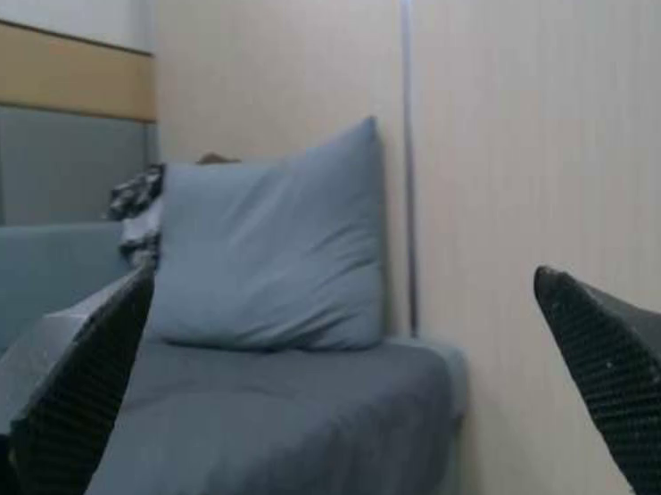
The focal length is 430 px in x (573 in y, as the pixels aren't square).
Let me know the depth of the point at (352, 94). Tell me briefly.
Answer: Estimated at 44.5in.
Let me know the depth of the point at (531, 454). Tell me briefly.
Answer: Estimated at 35.4in.
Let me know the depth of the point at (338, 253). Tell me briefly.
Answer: Estimated at 40.0in.
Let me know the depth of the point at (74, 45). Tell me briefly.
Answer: Estimated at 61.0in.
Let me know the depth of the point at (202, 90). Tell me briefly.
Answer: Estimated at 60.8in.
